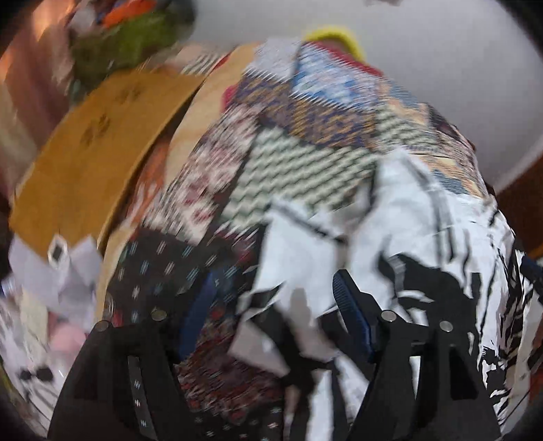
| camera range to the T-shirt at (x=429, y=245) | 18.3 cm |
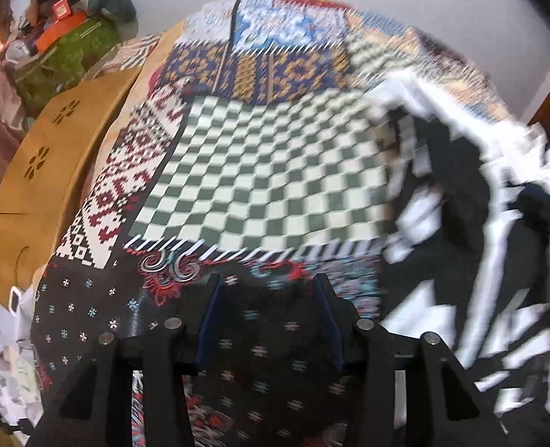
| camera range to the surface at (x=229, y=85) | 25.0 cm |
